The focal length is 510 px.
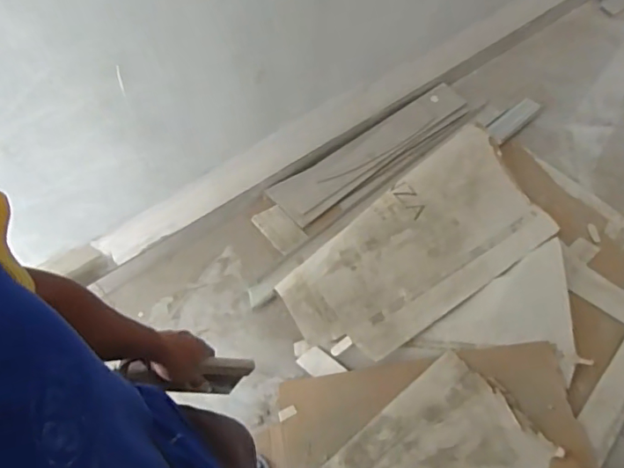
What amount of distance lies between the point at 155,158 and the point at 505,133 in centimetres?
126.8

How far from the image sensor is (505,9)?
191.3 centimetres

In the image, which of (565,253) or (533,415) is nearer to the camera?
(533,415)

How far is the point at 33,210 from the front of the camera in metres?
1.14

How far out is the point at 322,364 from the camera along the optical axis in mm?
1461

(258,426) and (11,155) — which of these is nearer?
(11,155)

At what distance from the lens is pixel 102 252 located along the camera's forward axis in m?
1.43

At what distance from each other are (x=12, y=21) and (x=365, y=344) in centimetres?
108.8

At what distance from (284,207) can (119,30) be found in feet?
2.77

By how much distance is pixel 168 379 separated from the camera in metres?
0.71

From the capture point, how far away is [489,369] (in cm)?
142.6

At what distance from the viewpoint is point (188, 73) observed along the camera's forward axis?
3.894ft

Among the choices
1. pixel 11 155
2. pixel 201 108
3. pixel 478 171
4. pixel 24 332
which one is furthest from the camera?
pixel 478 171

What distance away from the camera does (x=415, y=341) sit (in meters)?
1.45

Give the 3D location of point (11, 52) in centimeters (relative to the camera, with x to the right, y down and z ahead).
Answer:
(-51.9, -31.3, 87.6)

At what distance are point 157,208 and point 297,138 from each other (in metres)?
0.49

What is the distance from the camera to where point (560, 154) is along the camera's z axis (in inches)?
75.08

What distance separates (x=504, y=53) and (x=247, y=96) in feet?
4.40

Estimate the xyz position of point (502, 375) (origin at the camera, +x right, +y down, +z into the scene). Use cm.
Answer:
(52.5, 39.0, 142.1)

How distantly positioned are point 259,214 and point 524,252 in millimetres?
859

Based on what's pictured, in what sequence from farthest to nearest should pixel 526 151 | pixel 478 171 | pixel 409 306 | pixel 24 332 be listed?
pixel 526 151 > pixel 478 171 > pixel 409 306 > pixel 24 332

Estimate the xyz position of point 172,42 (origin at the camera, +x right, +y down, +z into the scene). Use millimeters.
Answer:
(-302, -413, 1101)
